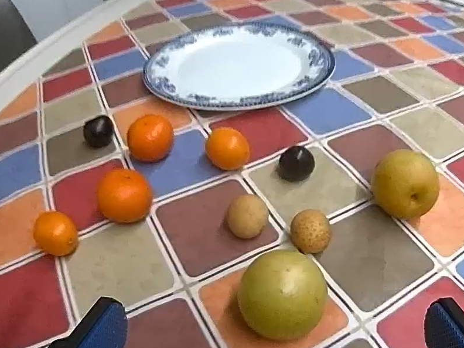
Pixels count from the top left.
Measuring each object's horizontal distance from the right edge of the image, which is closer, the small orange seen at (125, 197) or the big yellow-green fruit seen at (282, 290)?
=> the big yellow-green fruit
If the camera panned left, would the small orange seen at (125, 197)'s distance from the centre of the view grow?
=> no
